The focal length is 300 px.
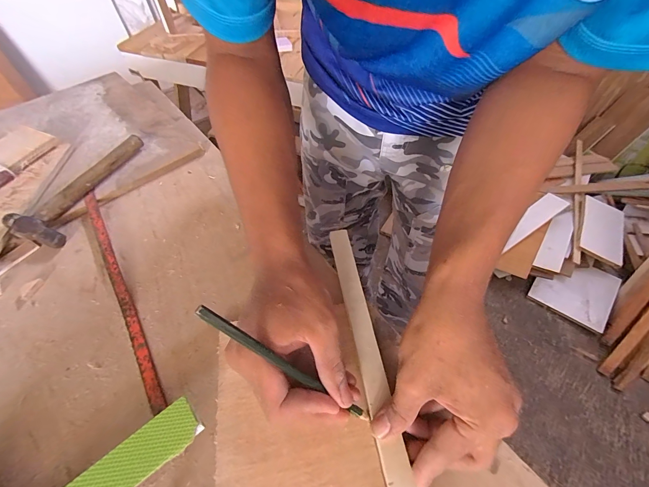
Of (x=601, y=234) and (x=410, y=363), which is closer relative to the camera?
(x=410, y=363)

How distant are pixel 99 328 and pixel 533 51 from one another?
461 mm

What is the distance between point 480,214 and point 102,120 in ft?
1.85

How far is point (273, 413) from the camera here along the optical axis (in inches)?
8.22

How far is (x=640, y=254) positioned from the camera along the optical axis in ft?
3.93

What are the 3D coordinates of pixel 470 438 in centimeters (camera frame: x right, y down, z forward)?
(9.3, 12.4, 19.2)

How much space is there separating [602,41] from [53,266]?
55.1 cm

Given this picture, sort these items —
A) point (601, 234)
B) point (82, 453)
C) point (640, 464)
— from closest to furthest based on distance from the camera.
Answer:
1. point (82, 453)
2. point (640, 464)
3. point (601, 234)

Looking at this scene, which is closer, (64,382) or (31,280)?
(64,382)

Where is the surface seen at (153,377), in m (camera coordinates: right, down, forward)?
(-0.153, 0.120, 0.277)

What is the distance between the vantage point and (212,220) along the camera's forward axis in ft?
1.27

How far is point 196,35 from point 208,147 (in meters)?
0.83

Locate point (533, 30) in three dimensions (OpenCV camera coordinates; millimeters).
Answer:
(158, -161, 227)

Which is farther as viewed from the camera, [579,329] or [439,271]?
[579,329]

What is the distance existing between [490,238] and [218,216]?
0.31 metres

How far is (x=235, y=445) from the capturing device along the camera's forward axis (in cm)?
24.3

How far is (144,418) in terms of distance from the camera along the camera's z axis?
0.26 m

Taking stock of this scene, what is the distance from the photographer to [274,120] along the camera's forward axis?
30.6 cm

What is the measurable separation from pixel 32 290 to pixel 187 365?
19.4cm

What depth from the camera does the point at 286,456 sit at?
0.24 metres

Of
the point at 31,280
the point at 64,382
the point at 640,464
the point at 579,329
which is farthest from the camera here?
the point at 579,329

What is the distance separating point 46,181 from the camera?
15.91 inches

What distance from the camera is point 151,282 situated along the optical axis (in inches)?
13.14
